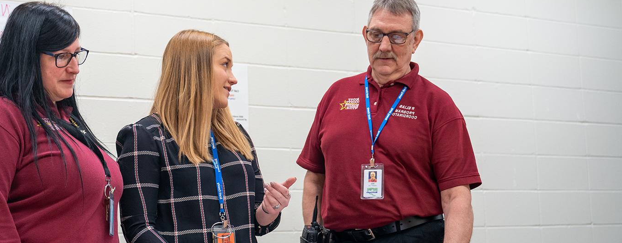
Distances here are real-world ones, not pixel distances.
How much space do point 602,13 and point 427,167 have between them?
2.53 meters

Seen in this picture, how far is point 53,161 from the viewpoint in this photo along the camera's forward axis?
5.12ft

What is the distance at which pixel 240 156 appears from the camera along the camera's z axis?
81.3 inches

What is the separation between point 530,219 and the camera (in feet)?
11.9

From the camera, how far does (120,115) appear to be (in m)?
2.86

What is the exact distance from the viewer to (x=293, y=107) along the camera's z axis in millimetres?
3206

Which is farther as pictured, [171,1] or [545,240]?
[545,240]

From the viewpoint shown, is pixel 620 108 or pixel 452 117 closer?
pixel 452 117

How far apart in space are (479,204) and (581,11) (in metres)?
1.48

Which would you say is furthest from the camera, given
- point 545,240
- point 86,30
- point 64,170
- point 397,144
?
point 545,240

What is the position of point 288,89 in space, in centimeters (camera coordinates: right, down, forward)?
(-12, -17, 320)

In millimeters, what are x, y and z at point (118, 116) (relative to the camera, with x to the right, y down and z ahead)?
(-914, -23, 2857)

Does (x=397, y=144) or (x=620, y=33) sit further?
(x=620, y=33)

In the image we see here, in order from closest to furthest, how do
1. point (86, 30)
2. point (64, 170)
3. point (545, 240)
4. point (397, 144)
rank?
point (64, 170) < point (397, 144) < point (86, 30) < point (545, 240)

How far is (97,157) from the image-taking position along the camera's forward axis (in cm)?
174

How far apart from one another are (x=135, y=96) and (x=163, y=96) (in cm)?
94

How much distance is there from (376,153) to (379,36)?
0.44m

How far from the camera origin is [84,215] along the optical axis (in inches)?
63.6

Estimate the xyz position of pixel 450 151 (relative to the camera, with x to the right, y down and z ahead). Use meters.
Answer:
(0.48, 0.10, 2.08)

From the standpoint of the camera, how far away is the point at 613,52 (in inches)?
156

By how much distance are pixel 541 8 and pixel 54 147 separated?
3203 millimetres

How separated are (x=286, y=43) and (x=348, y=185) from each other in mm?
1271

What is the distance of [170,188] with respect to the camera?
1.87 m
